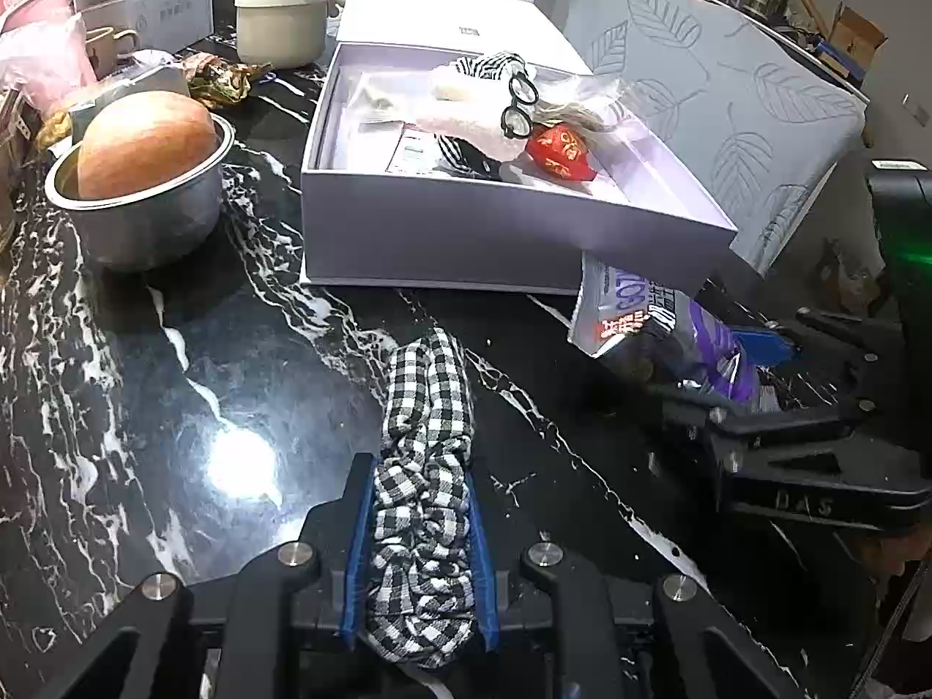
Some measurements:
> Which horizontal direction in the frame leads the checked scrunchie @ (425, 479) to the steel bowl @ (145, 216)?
left
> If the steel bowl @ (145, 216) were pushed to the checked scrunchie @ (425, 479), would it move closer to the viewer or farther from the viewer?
closer
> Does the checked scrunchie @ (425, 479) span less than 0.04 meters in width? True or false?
true
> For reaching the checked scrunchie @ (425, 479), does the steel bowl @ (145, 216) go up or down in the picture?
down
